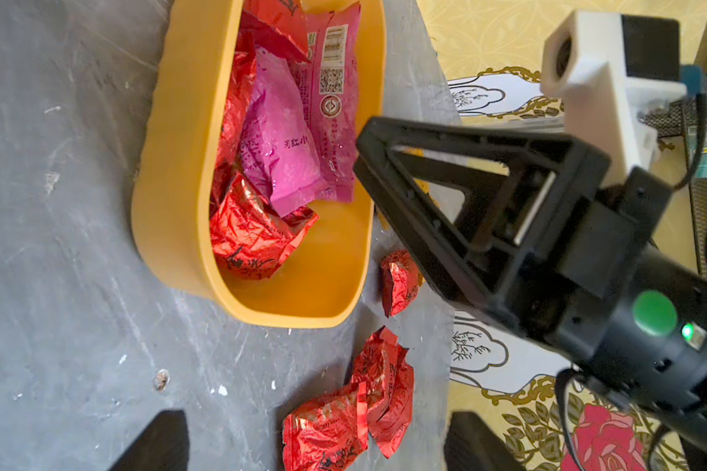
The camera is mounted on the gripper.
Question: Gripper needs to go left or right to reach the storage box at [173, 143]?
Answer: left

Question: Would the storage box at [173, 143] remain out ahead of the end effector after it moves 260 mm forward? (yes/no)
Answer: no

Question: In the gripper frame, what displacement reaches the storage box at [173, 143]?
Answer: left by 61 mm; up by 22 mm; forward by 117 mm

